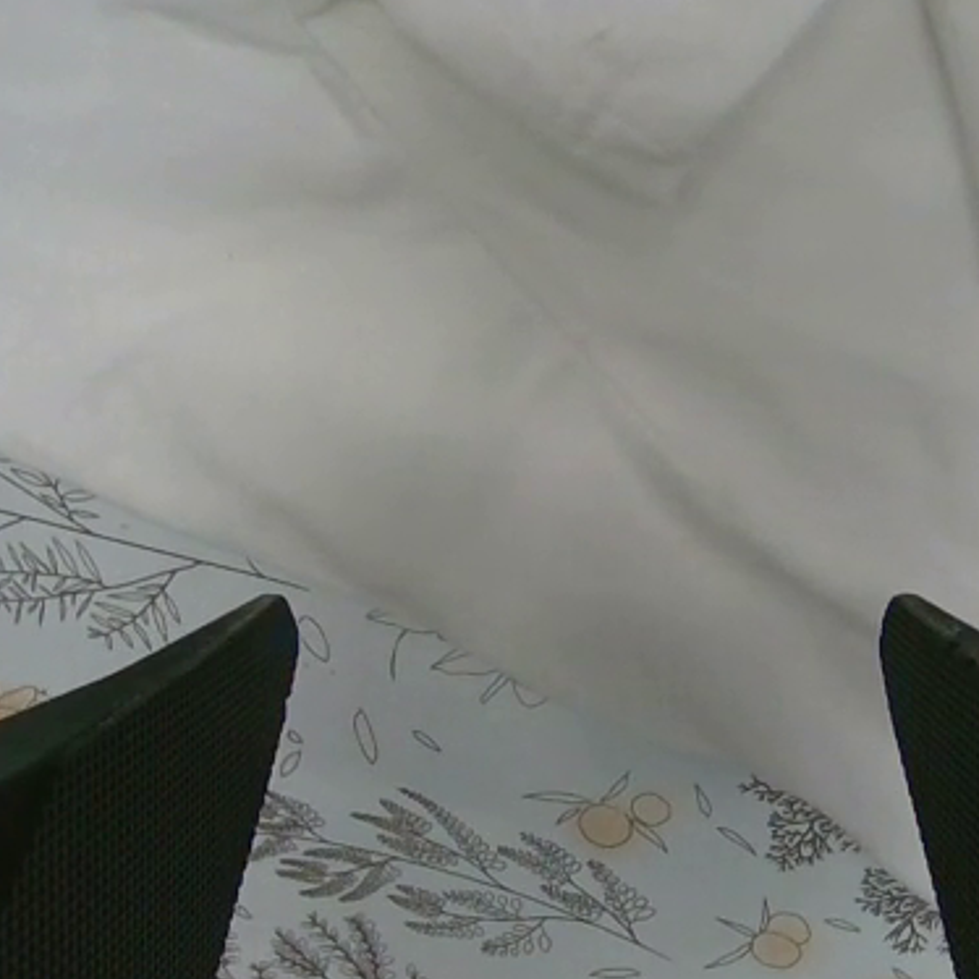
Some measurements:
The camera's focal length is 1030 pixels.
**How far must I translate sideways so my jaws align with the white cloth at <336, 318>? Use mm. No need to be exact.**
49 to the left

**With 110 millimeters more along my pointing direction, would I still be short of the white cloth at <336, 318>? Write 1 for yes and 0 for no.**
0

